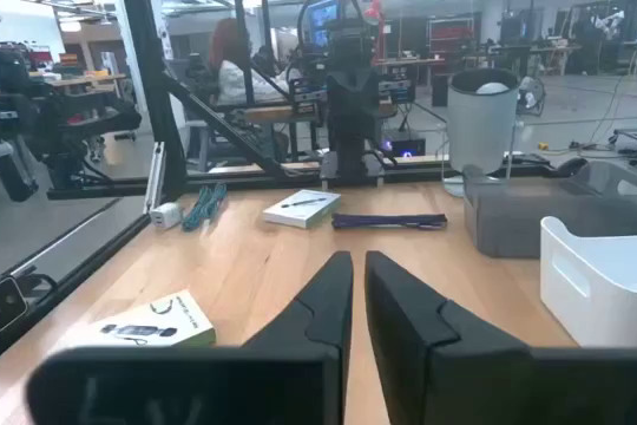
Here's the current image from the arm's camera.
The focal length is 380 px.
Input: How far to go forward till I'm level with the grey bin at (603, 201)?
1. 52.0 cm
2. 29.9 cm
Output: 2. 29.9 cm
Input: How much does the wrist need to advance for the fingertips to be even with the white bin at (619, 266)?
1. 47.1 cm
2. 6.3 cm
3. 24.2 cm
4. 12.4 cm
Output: 3. 24.2 cm
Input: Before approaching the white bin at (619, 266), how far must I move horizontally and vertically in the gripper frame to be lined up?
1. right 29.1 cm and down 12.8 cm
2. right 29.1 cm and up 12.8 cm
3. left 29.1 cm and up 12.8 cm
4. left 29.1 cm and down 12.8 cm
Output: 1. right 29.1 cm and down 12.8 cm
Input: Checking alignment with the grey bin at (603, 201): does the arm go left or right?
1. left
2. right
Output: 2. right
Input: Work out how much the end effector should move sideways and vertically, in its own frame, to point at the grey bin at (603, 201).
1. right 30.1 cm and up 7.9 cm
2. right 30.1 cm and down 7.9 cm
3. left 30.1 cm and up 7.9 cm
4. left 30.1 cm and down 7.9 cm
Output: 2. right 30.1 cm and down 7.9 cm
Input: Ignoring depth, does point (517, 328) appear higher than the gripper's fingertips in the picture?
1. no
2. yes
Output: 1. no
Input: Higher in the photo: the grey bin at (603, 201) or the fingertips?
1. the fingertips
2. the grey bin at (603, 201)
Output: 2. the grey bin at (603, 201)
